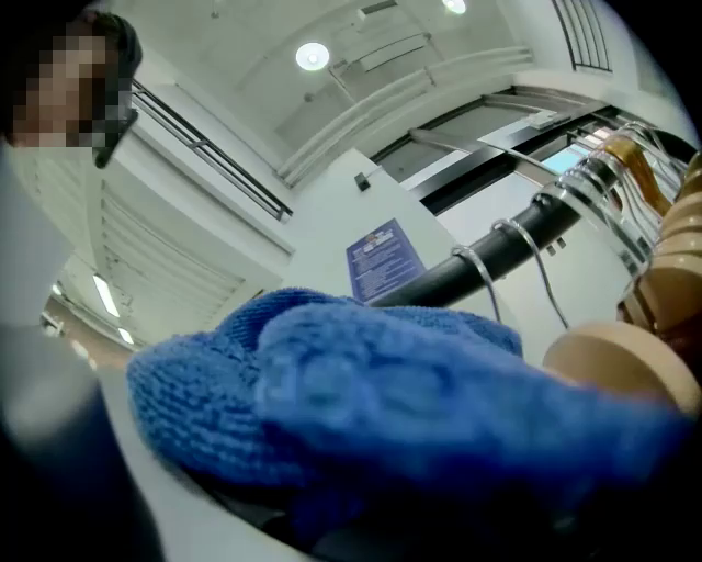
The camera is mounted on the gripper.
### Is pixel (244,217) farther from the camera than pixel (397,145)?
no

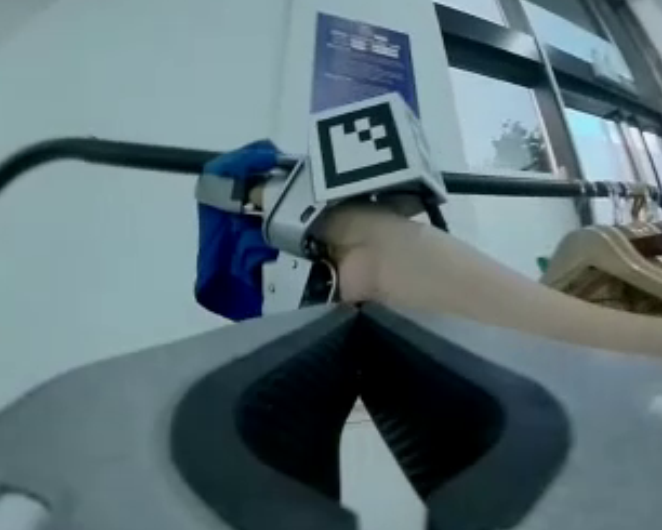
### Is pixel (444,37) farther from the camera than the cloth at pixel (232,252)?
yes

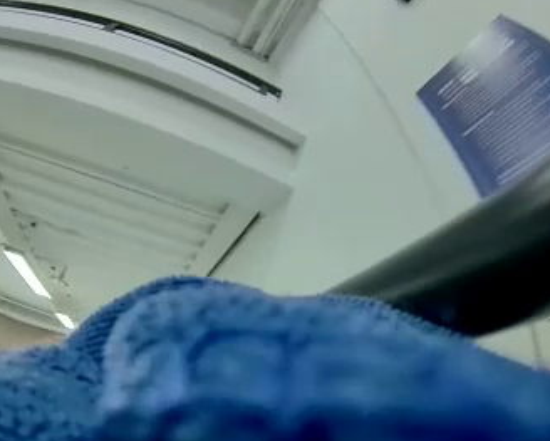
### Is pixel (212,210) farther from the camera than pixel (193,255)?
no

